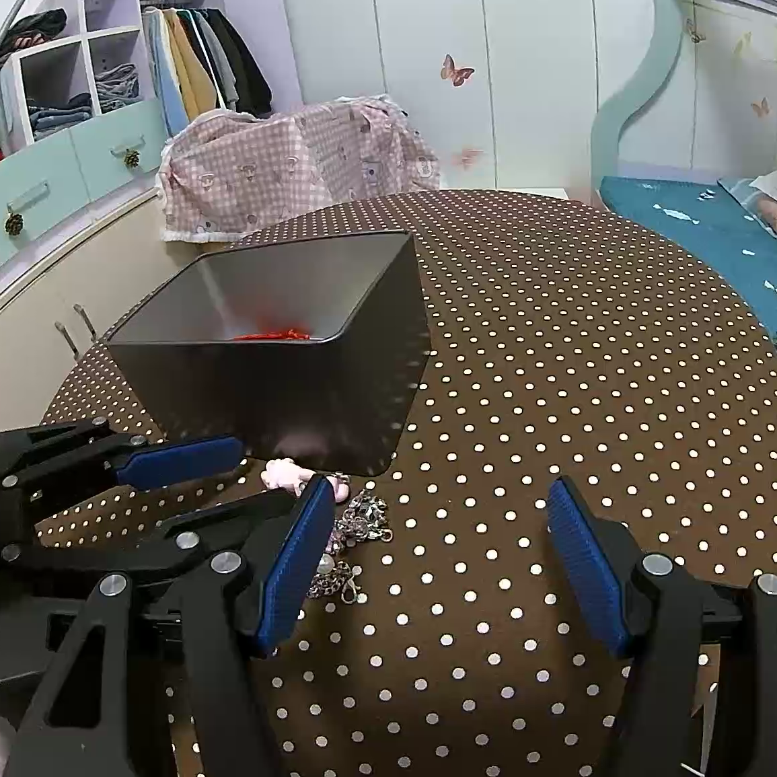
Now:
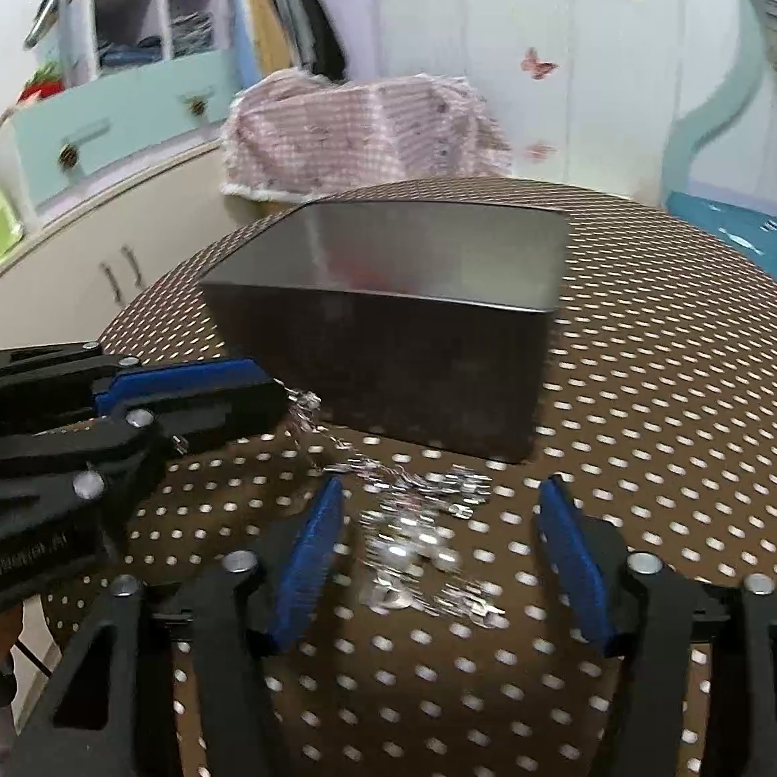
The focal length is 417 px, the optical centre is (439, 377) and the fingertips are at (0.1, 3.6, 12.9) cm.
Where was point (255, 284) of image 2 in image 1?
[151, 342]
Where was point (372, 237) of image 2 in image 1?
[265, 280]
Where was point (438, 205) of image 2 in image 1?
[315, 242]
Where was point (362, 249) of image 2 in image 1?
[259, 294]
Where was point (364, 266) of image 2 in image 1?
[264, 309]
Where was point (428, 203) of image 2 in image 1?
[306, 242]
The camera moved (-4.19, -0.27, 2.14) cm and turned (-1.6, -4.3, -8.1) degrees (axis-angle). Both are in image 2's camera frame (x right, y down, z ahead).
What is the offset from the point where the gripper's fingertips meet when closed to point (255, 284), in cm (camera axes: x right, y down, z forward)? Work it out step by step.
In image 1: (151, 342)
Lens distortion: too large to triangulate
Depth by eye ≈ 14.1 cm
Right of the camera ≈ -6.8 cm
Down from the camera ≈ -3.5 cm
Offset = (right, down, depth) - fingertips = (-6.8, -3.5, 14.1) - (0.1, 3.6, 12.9) = (-6.9, -7.1, 1.2) cm
Is that point where the fingertips would close? no
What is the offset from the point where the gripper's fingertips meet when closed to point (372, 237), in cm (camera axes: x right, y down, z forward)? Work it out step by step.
In image 1: (265, 280)
Lens distortion: too large to triangulate
Depth by eye ≈ 16.5 cm
Right of the camera ≈ -2.8 cm
Down from the camera ≈ -5.9 cm
Offset = (right, down, depth) - fingertips = (-2.8, -5.9, 16.5) - (0.1, 3.6, 12.9) = (-2.9, -9.5, 3.6) cm
Is that point where the fingertips would close? no
